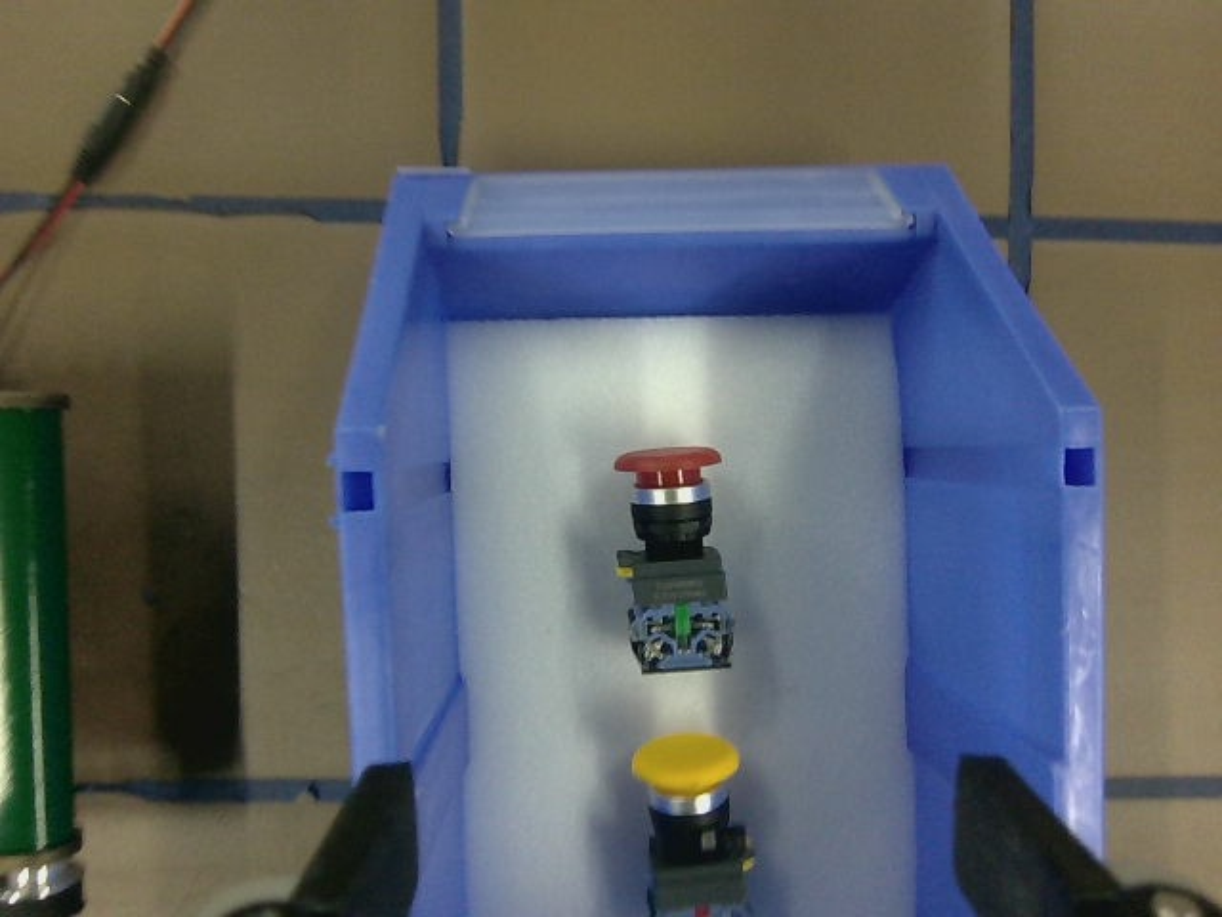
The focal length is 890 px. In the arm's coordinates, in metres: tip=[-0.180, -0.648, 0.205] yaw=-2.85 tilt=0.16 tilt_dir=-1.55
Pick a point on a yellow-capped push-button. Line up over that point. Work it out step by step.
Yellow-capped push-button: pixel (690, 765)
Where the gripper would land: (632, 645)
Error right in the image ~ 0.020 m
Error up in the image ~ -0.044 m
Image right, in the arm's axes = (cos(yaw), sin(yaw)) = (cos(-2.85), sin(-2.85)) = (-0.958, -0.287)
Image up, in the arm's axes = (-sin(yaw), cos(yaw)) = (0.287, -0.958)
Move = error right * image right + error up * image up = 0.020 * (-0.958, -0.287) + (-0.044) * (0.287, -0.958) = (-0.032, 0.036) m
Target = tip + move = (-0.180, -0.648) + (-0.032, 0.036) = (-0.212, -0.612) m
Distance to move = sqrt((-0.032)**2 + 0.036**2) = 0.048 m
Lined up already (within 0.02 m)? 0.048 >= 0.02, so no
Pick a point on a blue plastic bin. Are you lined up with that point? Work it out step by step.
Blue plastic bin: pixel (999, 419)
Where the gripper would land: (632, 645)
Error right in the image ~ 0.111 m
Error up in the image ~ 0.072 m
Image right, in the arm's axes = (cos(yaw), sin(yaw)) = (cos(-2.85), sin(-2.85)) = (-0.958, -0.287)
Image up, in the arm's axes = (-sin(yaw), cos(yaw)) = (0.287, -0.958)
Move = error right * image right + error up * image up = 0.111 * (-0.958, -0.287) + 0.072 * (0.287, -0.958) = (-0.086, -0.101) m
Target = tip + move = (-0.180, -0.648) + (-0.086, -0.101) = (-0.266, -0.749) m
Distance to move = sqrt((-0.086)**2 + (-0.101)**2) = 0.133 m
Lined up (within 0.02 m)? 0.133 >= 0.02, so no
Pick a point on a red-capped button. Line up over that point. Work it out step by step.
Red-capped button: pixel (673, 467)
Where the gripper would land: (632, 645)
Error right in the image ~ 0.015 m
Error up in the image ~ 0.061 m
Image right, in the arm's axes = (cos(yaw), sin(yaw)) = (cos(-2.85), sin(-2.85)) = (-0.958, -0.287)
Image up, in the arm's axes = (-sin(yaw), cos(yaw)) = (0.287, -0.958)
Move = error right * image right + error up * image up = 0.015 * (-0.958, -0.287) + 0.061 * (0.287, -0.958) = (0.003, -0.063) m
Target = tip + move = (-0.180, -0.648) + (0.003, -0.063) = (-0.177, -0.711) m
Distance to move = sqrt(0.003**2 + (-0.063)**2) = 0.063 m
Lined up already (within 0.02 m)? 0.063 >= 0.02, so no
